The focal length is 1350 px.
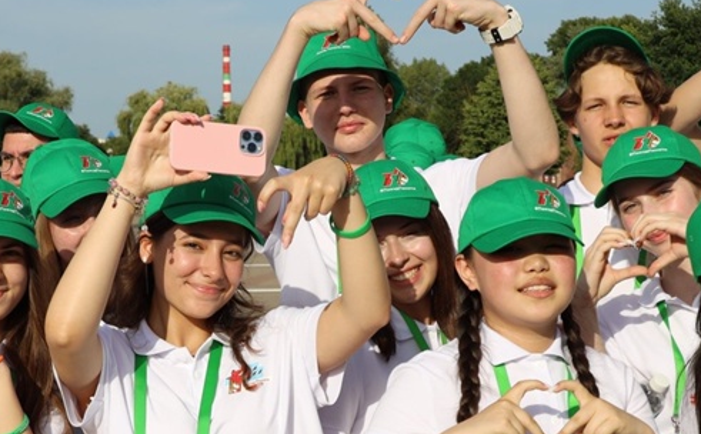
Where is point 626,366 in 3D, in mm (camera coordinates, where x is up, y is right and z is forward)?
(-385, 704, 3535)

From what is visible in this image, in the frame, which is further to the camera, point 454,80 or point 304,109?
point 454,80

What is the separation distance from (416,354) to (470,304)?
0.24 m

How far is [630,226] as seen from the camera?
414 centimetres

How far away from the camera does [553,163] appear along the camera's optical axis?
458cm

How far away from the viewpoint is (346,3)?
154 inches

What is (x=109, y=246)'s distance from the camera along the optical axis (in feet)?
10.2

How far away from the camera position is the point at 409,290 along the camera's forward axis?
4.07m

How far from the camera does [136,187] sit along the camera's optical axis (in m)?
3.18

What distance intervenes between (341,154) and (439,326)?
2.96 feet

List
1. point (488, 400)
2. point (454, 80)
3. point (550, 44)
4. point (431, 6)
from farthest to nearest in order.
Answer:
1. point (454, 80)
2. point (550, 44)
3. point (431, 6)
4. point (488, 400)

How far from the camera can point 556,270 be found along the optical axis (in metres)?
3.37

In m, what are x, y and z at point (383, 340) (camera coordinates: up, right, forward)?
(-0.35, 0.09, 3.85)

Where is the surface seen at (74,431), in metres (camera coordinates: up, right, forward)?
(-0.62, -0.79, 3.83)

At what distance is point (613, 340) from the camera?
13.1 ft

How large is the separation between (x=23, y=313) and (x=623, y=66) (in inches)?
88.0

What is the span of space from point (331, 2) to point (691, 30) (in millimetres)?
41996

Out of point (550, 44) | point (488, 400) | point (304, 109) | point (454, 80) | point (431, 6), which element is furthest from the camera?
point (454, 80)

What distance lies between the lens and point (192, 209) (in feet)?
11.0

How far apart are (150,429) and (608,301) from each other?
61.3 inches

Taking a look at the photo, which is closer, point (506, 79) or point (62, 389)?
point (62, 389)

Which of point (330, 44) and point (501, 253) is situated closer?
point (501, 253)

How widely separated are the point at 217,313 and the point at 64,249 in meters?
1.20
